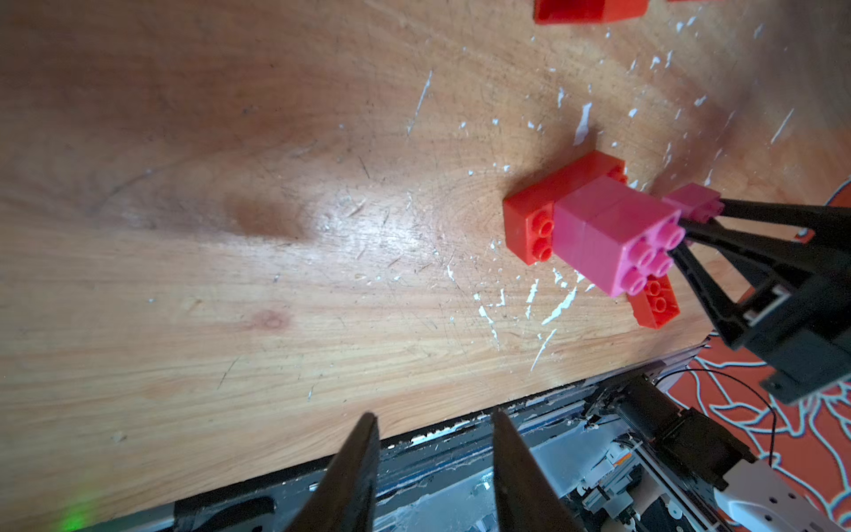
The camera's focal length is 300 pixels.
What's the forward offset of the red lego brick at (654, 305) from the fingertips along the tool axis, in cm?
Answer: 16.0
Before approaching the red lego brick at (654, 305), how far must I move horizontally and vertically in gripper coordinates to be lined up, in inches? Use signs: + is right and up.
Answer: [+8.0, -2.8]
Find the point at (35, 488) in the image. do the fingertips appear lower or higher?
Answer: higher
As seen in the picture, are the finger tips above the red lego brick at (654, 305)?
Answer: no
